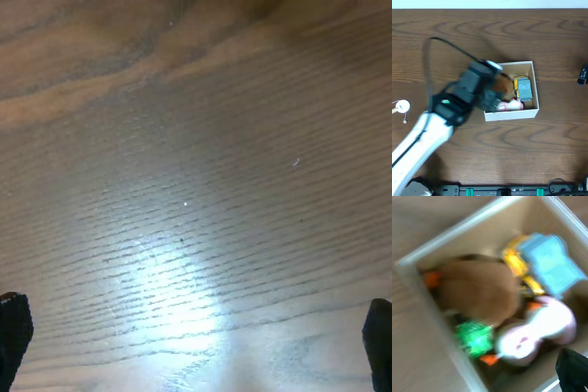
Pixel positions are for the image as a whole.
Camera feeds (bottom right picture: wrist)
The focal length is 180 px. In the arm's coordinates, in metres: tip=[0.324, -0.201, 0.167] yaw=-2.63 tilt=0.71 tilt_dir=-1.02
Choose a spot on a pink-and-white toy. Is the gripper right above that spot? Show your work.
Pink-and-white toy: pixel (539, 331)
Going straight down, the gripper lands at: (472, 347)
Error right in the picture: about 0.081 m
Error up in the picture: about 0.019 m
Picture right, in the arm's axes = (cos(yaw), sin(yaw)) = (cos(-2.63), sin(-2.63)) = (-0.872, -0.490)
Picture up, in the arm's axes = (-sin(yaw), cos(yaw)) = (0.490, -0.872)
Move = error right * picture right + error up * picture up = 0.081 * (-0.872, -0.490) + 0.019 * (0.490, -0.872) = (-0.061, -0.056) m
New position = tip + move = (0.324, -0.201) + (-0.061, -0.056) = (0.263, -0.257) m
Distance to move = sqrt((-0.061)^2 + (-0.056)^2) = 0.083 m
Lined up (within 0.02 m)? 0.083 >= 0.02, so no
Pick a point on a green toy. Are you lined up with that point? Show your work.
Green toy: pixel (476, 336)
Going straight down, the gripper lands at: (472, 347)
Error right in the picture: about 0.006 m
Error up in the picture: about 0.014 m
Picture right, in the arm's axes = (cos(yaw), sin(yaw)) = (cos(-2.63), sin(-2.63)) = (-0.872, -0.490)
Picture up, in the arm's axes = (-sin(yaw), cos(yaw)) = (0.490, -0.872)
Move = error right * picture right + error up * picture up = 0.006 * (-0.872, -0.490) + 0.014 * (0.490, -0.872) = (0.002, -0.015) m
New position = tip + move = (0.324, -0.201) + (0.002, -0.015) = (0.326, -0.216) m
Distance to move = sqrt(0.002^2 + (-0.015)^2) = 0.015 m
Lined up (within 0.02 m)? 0.015 < 0.02, so yes
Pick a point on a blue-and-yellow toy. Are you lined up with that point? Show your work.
Blue-and-yellow toy: pixel (547, 261)
Going straight down, the gripper lands at: (472, 347)
Error right in the picture: about 0.090 m
Error up in the picture: about 0.102 m
Picture right, in the arm's axes = (cos(yaw), sin(yaw)) = (cos(-2.63), sin(-2.63)) = (-0.872, -0.490)
Picture up, in the arm's axes = (-sin(yaw), cos(yaw)) = (0.490, -0.872)
Move = error right * picture right + error up * picture up = 0.090 * (-0.872, -0.490) + 0.102 * (0.490, -0.872) = (-0.028, -0.133) m
New position = tip + move = (0.324, -0.201) + (-0.028, -0.133) = (0.296, -0.334) m
Distance to move = sqrt((-0.028)^2 + (-0.133)^2) = 0.136 m
Lined up (within 0.02 m)? 0.136 >= 0.02, so no
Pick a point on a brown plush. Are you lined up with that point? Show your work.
Brown plush: pixel (479, 291)
Going straight down, the gripper lands at: (472, 347)
Error right in the picture: about 0.008 m
Error up in the picture: about 0.061 m
Picture right, in the arm's axes = (cos(yaw), sin(yaw)) = (cos(-2.63), sin(-2.63)) = (-0.872, -0.490)
Picture up, in the arm's axes = (-sin(yaw), cos(yaw)) = (0.490, -0.872)
Move = error right * picture right + error up * picture up = 0.008 * (-0.872, -0.490) + 0.061 * (0.490, -0.872) = (0.023, -0.057) m
New position = tip + move = (0.324, -0.201) + (0.023, -0.057) = (0.347, -0.258) m
Distance to move = sqrt(0.023^2 + (-0.057)^2) = 0.061 m
Lined up (within 0.02 m)? 0.061 >= 0.02, so no
